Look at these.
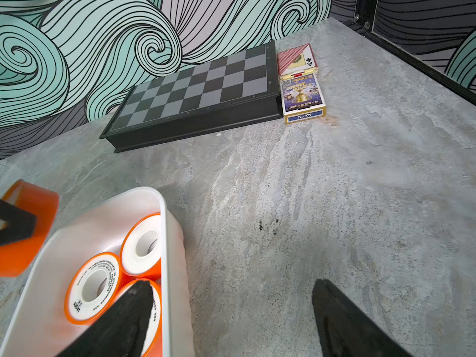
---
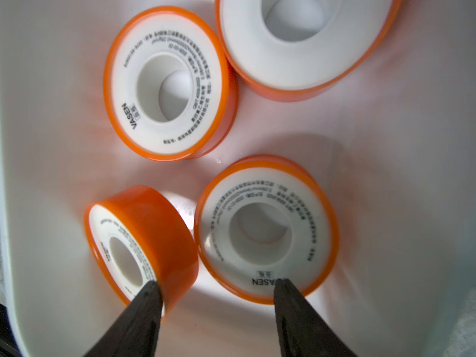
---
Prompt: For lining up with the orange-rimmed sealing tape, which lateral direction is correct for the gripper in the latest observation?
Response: left

